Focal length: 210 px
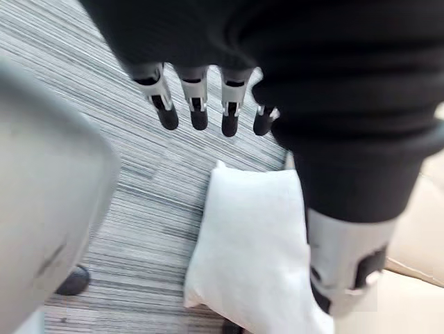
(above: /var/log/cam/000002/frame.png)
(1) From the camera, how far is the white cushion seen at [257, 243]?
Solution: 0.451 meters
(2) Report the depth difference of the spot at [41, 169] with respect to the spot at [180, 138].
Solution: -0.382 meters
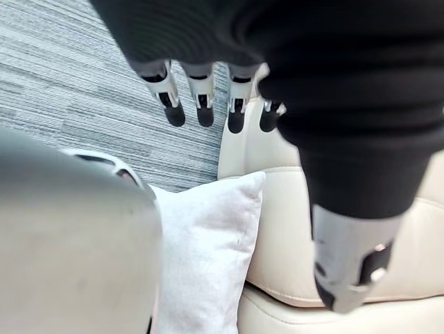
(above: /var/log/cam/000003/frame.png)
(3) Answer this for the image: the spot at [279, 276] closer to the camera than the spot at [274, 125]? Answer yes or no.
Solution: No
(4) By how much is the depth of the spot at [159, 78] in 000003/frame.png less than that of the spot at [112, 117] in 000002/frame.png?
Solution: 0.392 meters
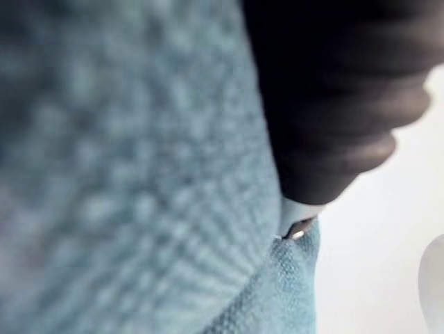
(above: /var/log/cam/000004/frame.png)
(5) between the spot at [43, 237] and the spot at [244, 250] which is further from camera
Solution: The spot at [244, 250]
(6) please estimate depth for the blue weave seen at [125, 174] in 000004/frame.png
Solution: 0.040 meters
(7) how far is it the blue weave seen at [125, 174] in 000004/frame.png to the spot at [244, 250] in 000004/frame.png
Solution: 0.037 meters
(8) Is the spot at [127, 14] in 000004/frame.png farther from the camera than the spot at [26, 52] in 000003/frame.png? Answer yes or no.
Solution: No
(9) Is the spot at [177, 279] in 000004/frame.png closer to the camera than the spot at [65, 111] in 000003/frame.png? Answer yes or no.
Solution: Yes
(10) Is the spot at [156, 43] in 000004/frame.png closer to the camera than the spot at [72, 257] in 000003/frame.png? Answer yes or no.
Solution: Yes
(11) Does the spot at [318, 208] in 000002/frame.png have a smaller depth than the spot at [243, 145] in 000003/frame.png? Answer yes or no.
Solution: Yes
